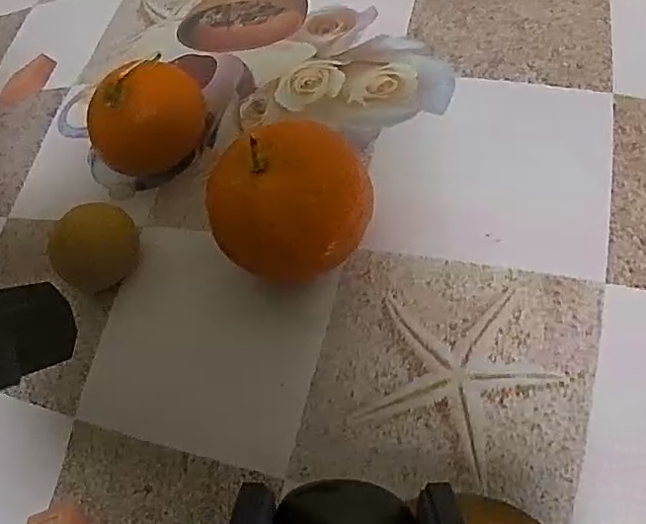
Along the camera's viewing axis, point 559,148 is 6.1 inches out.
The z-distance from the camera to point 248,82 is 7.8 inches.
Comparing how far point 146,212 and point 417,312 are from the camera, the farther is point 146,212.
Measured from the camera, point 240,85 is 7.8 inches away.
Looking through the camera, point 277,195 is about 5.3 inches away.
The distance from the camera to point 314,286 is 6.2 inches.
